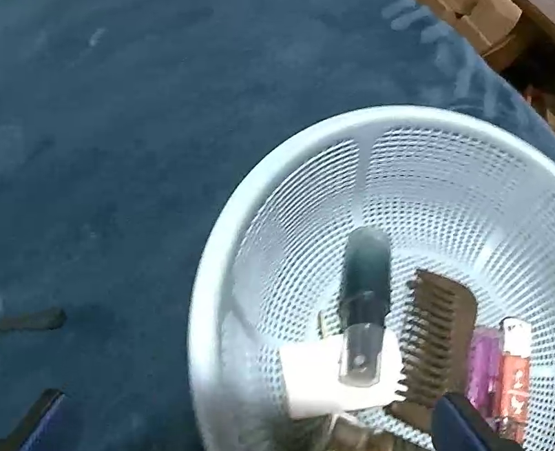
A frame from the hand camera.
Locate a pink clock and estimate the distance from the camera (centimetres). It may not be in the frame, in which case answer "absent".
absent
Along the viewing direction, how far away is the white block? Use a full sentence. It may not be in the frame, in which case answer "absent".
The range from the camera to the white block is 20.4 cm.
